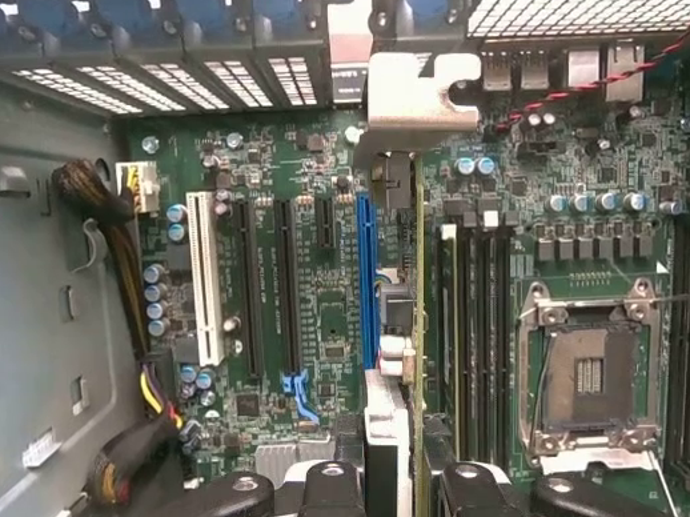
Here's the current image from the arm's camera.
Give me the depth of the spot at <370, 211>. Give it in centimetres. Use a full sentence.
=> The spot at <370, 211> lies at roughly 25.9 centimetres from the camera.
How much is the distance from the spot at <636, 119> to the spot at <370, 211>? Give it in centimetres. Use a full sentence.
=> The spot at <636, 119> and the spot at <370, 211> sit about 14.1 centimetres from each other.
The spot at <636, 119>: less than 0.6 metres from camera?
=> yes
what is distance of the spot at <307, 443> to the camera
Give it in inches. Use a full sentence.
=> Relative to the camera, the spot at <307, 443> sits at a depth of 10.8 inches.
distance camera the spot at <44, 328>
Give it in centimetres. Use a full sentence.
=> The spot at <44, 328> has a depth from the camera of 19.6 centimetres.
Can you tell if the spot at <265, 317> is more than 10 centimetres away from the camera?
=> yes
